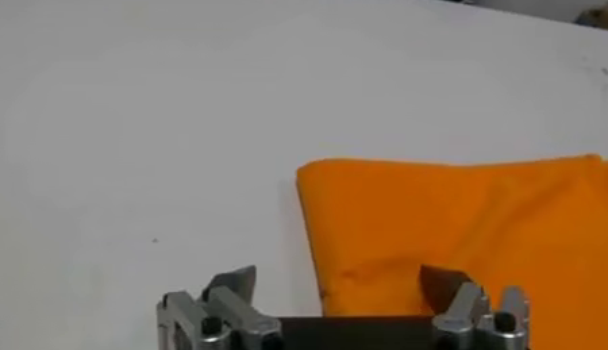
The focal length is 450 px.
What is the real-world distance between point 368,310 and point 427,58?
0.317 metres

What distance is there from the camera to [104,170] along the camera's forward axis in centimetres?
26.4

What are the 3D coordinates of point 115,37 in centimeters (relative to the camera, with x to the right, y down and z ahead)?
(-15.4, -11.3, 36.9)

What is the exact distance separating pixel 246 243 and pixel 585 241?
0.227 m

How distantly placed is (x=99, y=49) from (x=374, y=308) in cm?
28.5

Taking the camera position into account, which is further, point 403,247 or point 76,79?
point 76,79

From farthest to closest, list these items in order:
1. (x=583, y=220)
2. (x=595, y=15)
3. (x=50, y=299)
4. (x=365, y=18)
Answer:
(x=595, y=15) → (x=365, y=18) → (x=583, y=220) → (x=50, y=299)

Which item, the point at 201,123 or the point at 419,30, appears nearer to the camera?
the point at 201,123

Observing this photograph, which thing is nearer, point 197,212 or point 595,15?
point 197,212

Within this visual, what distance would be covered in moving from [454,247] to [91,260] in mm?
200

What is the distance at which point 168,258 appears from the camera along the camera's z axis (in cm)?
23.1

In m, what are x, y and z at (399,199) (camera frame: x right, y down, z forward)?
(0.061, 0.016, 0.285)

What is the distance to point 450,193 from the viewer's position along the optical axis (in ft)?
0.986

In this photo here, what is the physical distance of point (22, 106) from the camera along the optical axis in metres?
0.289

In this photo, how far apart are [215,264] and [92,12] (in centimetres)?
27.8

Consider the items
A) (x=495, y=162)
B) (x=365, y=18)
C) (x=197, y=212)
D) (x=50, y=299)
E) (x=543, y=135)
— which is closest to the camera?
(x=50, y=299)

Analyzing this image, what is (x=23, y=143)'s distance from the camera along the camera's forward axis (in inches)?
10.49

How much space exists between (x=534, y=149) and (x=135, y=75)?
0.337m

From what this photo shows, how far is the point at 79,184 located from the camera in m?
0.253

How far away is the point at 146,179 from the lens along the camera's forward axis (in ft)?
0.875

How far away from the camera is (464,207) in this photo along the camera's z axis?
0.966 feet

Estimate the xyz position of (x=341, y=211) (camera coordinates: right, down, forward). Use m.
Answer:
(0.022, 0.022, 0.266)

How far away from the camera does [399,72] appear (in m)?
0.433
